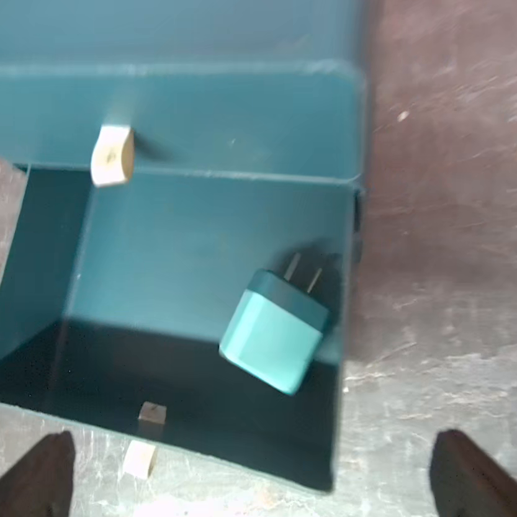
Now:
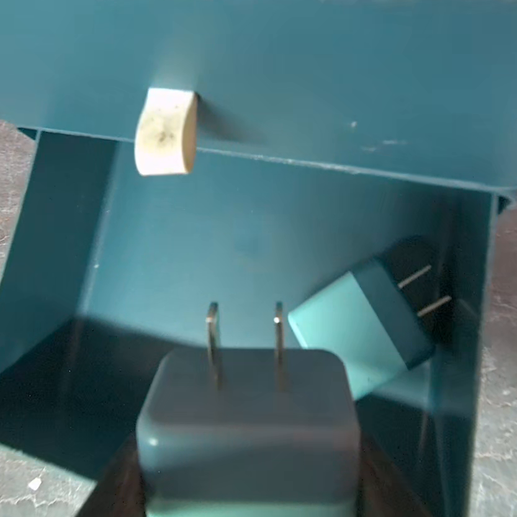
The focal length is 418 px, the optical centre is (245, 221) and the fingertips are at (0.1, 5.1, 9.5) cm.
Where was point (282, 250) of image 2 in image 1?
[227, 251]
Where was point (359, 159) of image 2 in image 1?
[251, 167]
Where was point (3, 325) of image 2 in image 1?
[1, 324]
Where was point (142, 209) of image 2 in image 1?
[115, 227]
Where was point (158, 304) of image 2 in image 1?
[129, 303]
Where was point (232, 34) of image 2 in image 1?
[142, 92]
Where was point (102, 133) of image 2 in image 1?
[75, 162]
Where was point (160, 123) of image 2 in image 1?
[107, 147]
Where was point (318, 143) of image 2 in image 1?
[220, 156]
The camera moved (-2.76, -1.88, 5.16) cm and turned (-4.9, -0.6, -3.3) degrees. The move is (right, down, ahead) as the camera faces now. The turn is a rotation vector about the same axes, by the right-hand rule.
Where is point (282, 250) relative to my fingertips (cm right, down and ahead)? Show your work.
Same point in image 1: (227, 251)
Lens distortion: small
With the camera's turn undone = (227, 251) rotated by (4.9, 0.6, 3.3) degrees = (231, 214)
Shift in x = 231 - 282 = -51 px
Pixels from centre = 231 - 245 = -14 px
Depth = (focal length · move right - pixels from centre · move ahead) / shift = (418 · (-2.76) - (-14) · 5.16) / (-51) = (-1153.68 - (-72.24)) / (-51) = -1081.44 / (-51) = 21.2 cm
Right of the camera = (x - centre x) · depth / focal length = (282 - 245) · 21.2 / 418 = 1.9 cm
Down from the camera = (y - centre y) · depth / focal length = (250 - 221) · 21.2 / 418 = 1.5 cm
Offset = (right, down, depth) - fingertips = (1.9, 1.5, 21.2) - (0.1, 5.1, 9.5) = (1.8, -3.6, 11.7) cm
Between the fingers? no
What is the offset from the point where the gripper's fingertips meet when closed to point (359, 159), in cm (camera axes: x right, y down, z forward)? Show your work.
Same point in image 1: (251, 167)
Lens distortion: small
With the camera's turn undone = (251, 167) rotated by (4.9, 0.6, 3.3) degrees = (260, 131)
Shift in x = 260 - 359 = -99 px
Pixels from centre = 260 - 245 = 15 px
Depth = (focal length · move right - pixels from centre · move ahead) / shift = (418 · (-2.76) - 15 · 5.16) / (-99) = (-1153.68 - 77.4) / (-99) = -1231.08 / (-99) = 12.4 cm
Right of the camera = (x - centre x) · depth / focal length = (359 - 245) · 12.4 / 418 = 3.4 cm
Down from the camera = (y - centre y) · depth / focal length = (159 - 221) · 12.4 / 418 = -1.8 cm
Offset = (right, down, depth) - fingertips = (3.4, -1.8, 12.4) - (0.1, 5.1, 9.5) = (3.3, -6.9, 2.9) cm
Between the fingers? no
